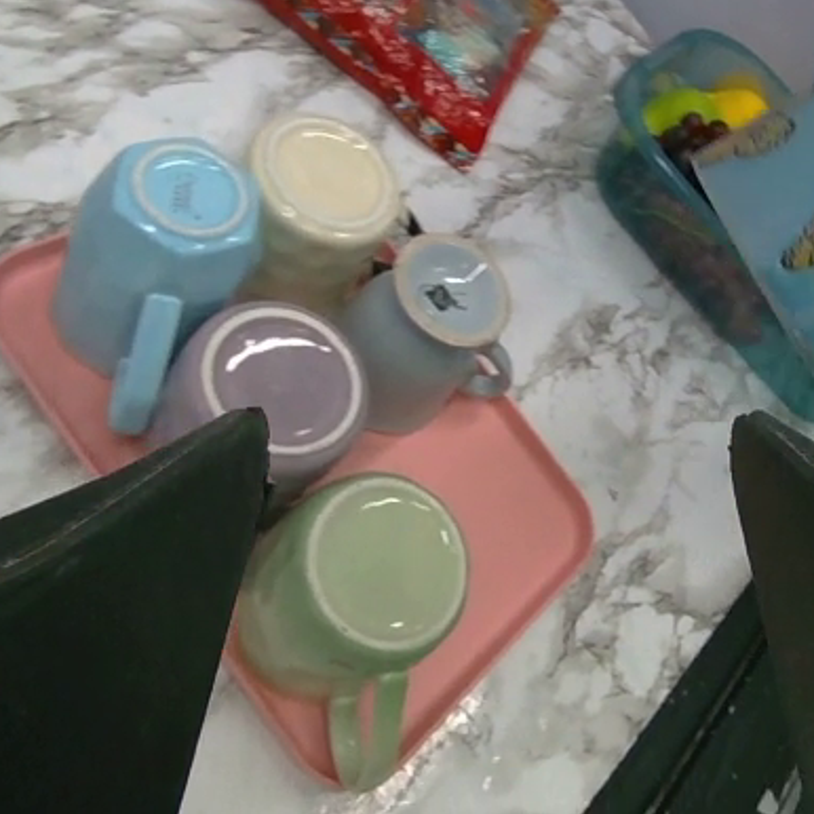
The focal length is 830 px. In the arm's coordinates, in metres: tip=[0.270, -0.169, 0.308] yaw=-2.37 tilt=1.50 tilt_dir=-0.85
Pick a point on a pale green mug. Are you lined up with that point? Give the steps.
Pale green mug: at (353, 591)
Where the gripper would land if it went straight down: (167, 696)
Offset right in the picture ≈ 0.046 m
Offset up in the picture ≈ 0.030 m
Picture right, in the arm's axes = (cos(yaw), sin(yaw)) = (cos(-2.37), sin(-2.37)) = (-0.717, -0.697)
Picture up, in the arm's axes = (-sin(yaw), cos(yaw)) = (0.697, -0.717)
Move = offset right · picture right + offset up · picture up = 0.046 · (-0.717, -0.697) + 0.030 · (0.697, -0.717) = (-0.012, -0.054) m
New position = tip + move = (0.270, -0.169) + (-0.012, -0.054) = (0.258, -0.223) m
Distance to move = √((-0.012)² + (-0.054)²) = 0.055 m
Lined up (within 0.02 m)? 0.055 ≥ 0.02, so no
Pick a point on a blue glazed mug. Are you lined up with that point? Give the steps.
Blue glazed mug: at (167, 243)
Where the gripper would land if it went straight down: (167, 696)
Offset right in the picture ≈ -0.058 m
Offset up in the picture ≈ 0.146 m
Picture right, in the arm's axes = (cos(yaw), sin(yaw)) = (cos(-2.37), sin(-2.37)) = (-0.717, -0.697)
Picture up, in the arm's axes = (-sin(yaw), cos(yaw)) = (0.697, -0.717)
Move = offset right · picture right + offset up · picture up = -0.058 · (-0.717, -0.697) + 0.146 · (0.697, -0.717) = (0.143, -0.064) m
New position = tip + move = (0.270, -0.169) + (0.143, -0.064) = (0.413, -0.233) m
Distance to move = √(0.143² + (-0.064)²) = 0.157 m
Lined up (within 0.02 m)? 0.157 ≥ 0.02, so no
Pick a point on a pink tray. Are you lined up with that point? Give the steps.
Pink tray: at (521, 513)
Where the gripper would land if it went straight down: (167, 696)
Offset right in the picture ≈ 0.174 m
Offset up in the picture ≈ 0.118 m
Picture right, in the arm's axes = (cos(yaw), sin(yaw)) = (cos(-2.37), sin(-2.37)) = (-0.717, -0.697)
Picture up, in the arm's axes = (-sin(yaw), cos(yaw)) = (0.697, -0.717)
Move = offset right · picture right + offset up · picture up = 0.174 · (-0.717, -0.697) + 0.118 · (0.697, -0.717) = (-0.043, -0.206) m
New position = tip + move = (0.270, -0.169) + (-0.043, -0.206) = (0.227, -0.375) m
Distance to move = √((-0.043)² + (-0.206)²) = 0.210 m
Lined up (within 0.02 m)? 0.210 ≥ 0.02, so no
